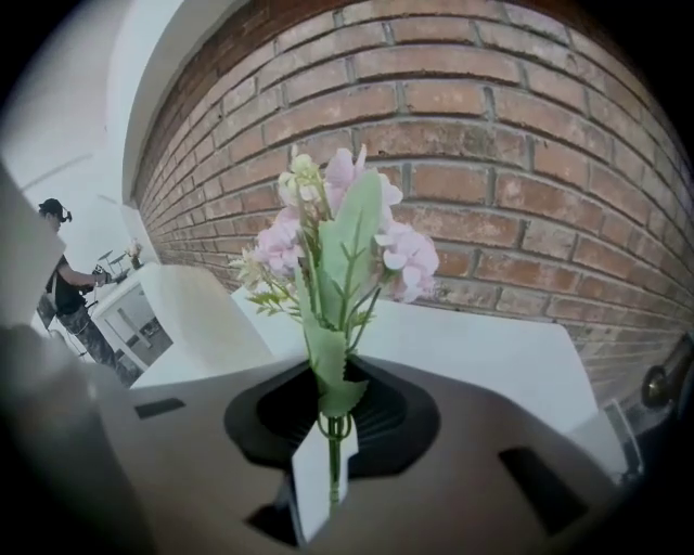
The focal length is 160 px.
the point at <281, 241> depth from viewpoint: 93 mm.
deeper of the point at <457, 160> and the point at <217, 231>: The point at <217, 231>.
nearer to lens (the point at <323, 312> / the point at <231, 400>): The point at <231, 400>.
distance camera to the point at <437, 308>: 286 mm.
depth of the point at <273, 236>: 95 mm.
Euclidean distance the point at <437, 308> to the point at <323, 312>: 280 mm.
